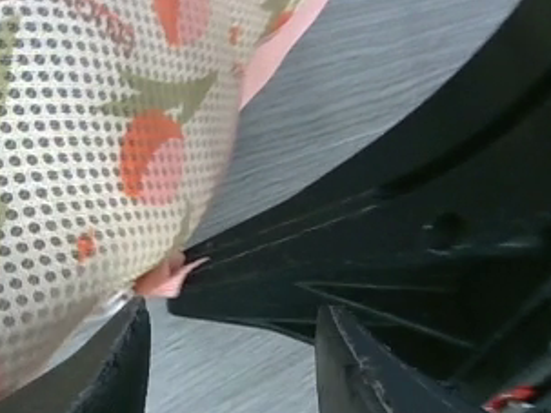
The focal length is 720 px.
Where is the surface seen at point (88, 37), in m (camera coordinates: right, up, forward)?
(-0.038, 0.034, 0.145)

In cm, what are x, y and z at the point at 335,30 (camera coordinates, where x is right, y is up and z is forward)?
(2.8, 8.1, 33.3)

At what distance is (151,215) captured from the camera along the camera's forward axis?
0.150 m

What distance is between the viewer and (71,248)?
0.131 m

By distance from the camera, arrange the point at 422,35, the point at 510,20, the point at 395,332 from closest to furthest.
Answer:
the point at 510,20, the point at 395,332, the point at 422,35

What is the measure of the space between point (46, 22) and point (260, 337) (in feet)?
0.627

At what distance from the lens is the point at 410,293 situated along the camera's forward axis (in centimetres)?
17.9

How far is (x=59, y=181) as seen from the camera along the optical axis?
132mm

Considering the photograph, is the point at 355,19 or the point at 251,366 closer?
the point at 251,366

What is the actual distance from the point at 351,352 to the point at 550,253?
56 mm

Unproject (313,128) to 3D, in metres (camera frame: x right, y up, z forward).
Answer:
(0.017, 0.035, 0.324)

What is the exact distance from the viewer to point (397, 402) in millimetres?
89

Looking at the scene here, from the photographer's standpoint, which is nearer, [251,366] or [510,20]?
[510,20]

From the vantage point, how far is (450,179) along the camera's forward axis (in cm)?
14.9

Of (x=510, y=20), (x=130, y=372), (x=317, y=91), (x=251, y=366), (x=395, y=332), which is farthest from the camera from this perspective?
(x=317, y=91)

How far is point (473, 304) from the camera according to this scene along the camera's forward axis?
0.565ft

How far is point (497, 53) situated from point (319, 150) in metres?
0.179

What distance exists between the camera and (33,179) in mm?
130

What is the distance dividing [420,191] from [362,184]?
0.052 feet

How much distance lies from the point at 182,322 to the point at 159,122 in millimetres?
132

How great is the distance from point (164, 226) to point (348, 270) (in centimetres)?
4.5

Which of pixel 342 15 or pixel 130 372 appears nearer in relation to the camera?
pixel 130 372

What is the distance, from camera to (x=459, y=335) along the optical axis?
176mm
